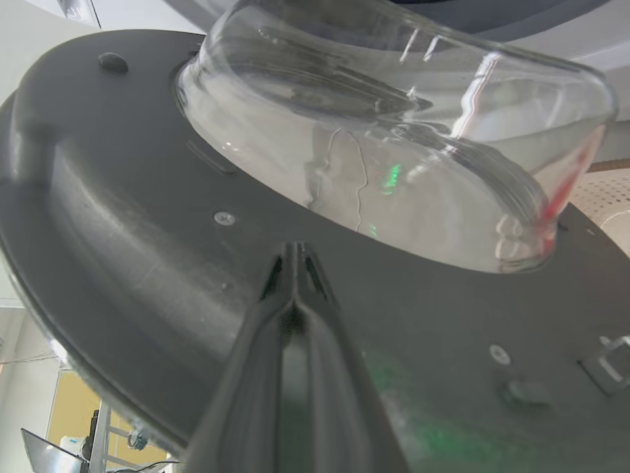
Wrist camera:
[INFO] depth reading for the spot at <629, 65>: 331 millimetres.
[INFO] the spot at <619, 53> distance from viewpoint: 320 millimetres.
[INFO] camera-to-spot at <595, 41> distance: 317 millimetres.
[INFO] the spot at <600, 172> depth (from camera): 432 millimetres.
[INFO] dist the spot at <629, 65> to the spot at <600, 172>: 145 millimetres.
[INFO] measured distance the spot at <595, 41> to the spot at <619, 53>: 28 millimetres.
